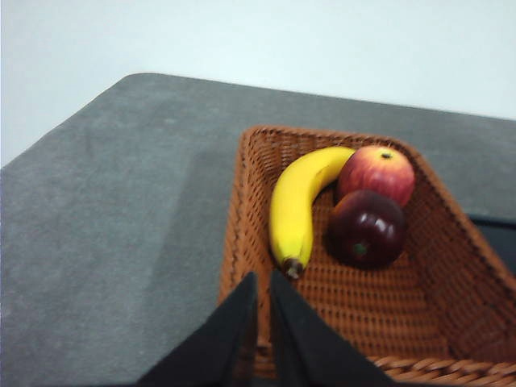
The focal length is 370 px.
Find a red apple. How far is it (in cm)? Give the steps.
Position in the image: (377, 171)
Edges: (341, 170), (414, 179)
Span in the image = sqrt((414 - 341)^2 + (179 - 170)^2) = 74 px
Real span ≈ 6.7 cm
Distance = focal length * real span / span in the image = 370 * 6.7 / 74 = 33.5 cm
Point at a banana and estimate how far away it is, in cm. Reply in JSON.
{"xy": [294, 210], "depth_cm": 30.4}
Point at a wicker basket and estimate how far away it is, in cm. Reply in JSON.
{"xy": [241, 210], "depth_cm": 27.4}
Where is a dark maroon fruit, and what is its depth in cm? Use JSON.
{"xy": [367, 229], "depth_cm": 28.5}
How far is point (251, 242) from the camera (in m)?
0.275
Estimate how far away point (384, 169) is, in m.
0.331
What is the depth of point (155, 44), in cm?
67.8
